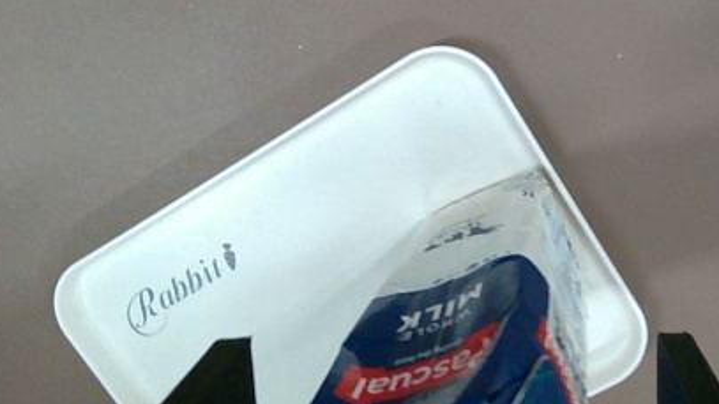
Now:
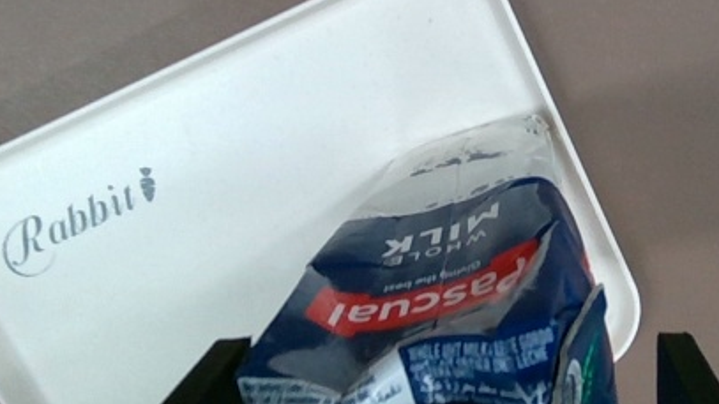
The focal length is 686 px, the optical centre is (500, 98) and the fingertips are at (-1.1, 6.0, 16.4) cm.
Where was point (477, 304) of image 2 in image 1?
[453, 378]
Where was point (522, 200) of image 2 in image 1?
[497, 281]
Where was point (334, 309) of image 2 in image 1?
[358, 384]
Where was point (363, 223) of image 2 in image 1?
[385, 300]
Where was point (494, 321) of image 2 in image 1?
[450, 401]
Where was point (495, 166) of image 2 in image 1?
[487, 242]
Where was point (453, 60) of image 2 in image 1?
[461, 134]
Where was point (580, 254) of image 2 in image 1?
[535, 325]
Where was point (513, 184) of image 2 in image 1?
[495, 263]
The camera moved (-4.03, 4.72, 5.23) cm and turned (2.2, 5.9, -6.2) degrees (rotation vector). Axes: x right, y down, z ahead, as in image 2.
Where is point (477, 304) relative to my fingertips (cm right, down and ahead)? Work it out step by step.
Same point in image 1: (453, 378)
Lens distortion: small
Without the rotation = (453, 378) rotated by (-2.2, -5.9, 6.2) degrees = (347, 403)
Parallax in x = 347 - 477 = -130 px
Pixels from centre = 347 - 500 = -153 px
Depth = (focal length * move right - pixels from centre * move ahead) / parallax = (686 * (-4.03) - (-153) * 5.23) / (-130) = (-2764.58 - (-800.19)) / (-130) = -1964.39 / (-130) = 15.1 cm
Right of the camera = (x - centre x) * depth / focal length = (477 - 500) * 15.1 / 686 = -0.5 cm
Down from the camera = (y - centre y) * depth / focal length = (304 - 98) * 15.1 / 686 = 4.5 cm
From the fingertips = (right, down, depth) - fingertips = (-0.5, 4.5, 15.1) - (-1.1, 6.0, 16.4) = (0.6, -1.5, -1.3) cm
Between the fingers? maybe
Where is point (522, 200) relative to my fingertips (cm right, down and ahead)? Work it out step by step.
Same point in image 1: (497, 281)
Lens distortion: small
Without the rotation = (497, 281) rotated by (-2.2, -5.9, 6.2) degrees = (404, 306)
Parallax in x = 404 - 522 = -118 px
Pixels from centre = 404 - 500 = -96 px
Depth = (focal length * move right - pixels from centre * move ahead) / parallax = (686 * (-4.03) - (-96) * 5.23) / (-118) = (-2764.58 - (-502.08)) / (-118) = -2262.5 / (-118) = 19.2 cm
Right of the camera = (x - centre x) * depth / focal length = (522 - 500) * 19.2 / 686 = 0.6 cm
Down from the camera = (y - centre y) * depth / focal length = (200 - 98) * 19.2 / 686 = 2.9 cm
From the fingertips = (right, down, depth) - fingertips = (0.6, 2.9, 19.2) - (-1.1, 6.0, 16.4) = (1.7, -3.1, 2.8) cm
Between the fingers? no
